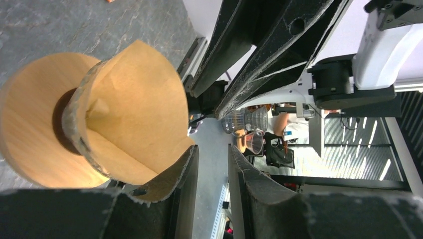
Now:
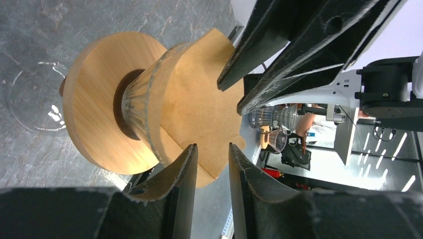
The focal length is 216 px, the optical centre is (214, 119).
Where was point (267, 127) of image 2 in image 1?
[242, 131]
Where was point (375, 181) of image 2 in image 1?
[357, 170]
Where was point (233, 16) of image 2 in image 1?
[192, 28]
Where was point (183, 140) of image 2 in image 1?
[133, 149]
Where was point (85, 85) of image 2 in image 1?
[15, 107]
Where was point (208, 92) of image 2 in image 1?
[151, 101]
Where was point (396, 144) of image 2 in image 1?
[369, 132]
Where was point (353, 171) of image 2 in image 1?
[335, 162]
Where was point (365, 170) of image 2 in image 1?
[347, 161]
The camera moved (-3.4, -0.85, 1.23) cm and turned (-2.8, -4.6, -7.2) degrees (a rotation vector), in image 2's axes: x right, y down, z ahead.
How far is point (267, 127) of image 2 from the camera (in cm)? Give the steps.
Match in image 1: (242, 131)
Lens distortion: small
With the camera's turn undone = (242, 131) rotated by (2.8, 4.6, 7.2) degrees = (259, 125)
Disparity in x = 259 - 267 = -8 px, too small to triangulate
Depth ≈ 103.4 cm
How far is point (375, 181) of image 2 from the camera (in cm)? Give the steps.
Match in image 1: (357, 170)
Lens distortion: small
With the camera's turn undone = (357, 170) rotated by (2.8, 4.6, 7.2) degrees = (374, 181)
Disparity in x = 374 - 375 = -1 px, too small to triangulate
Depth ≈ 366.8 cm
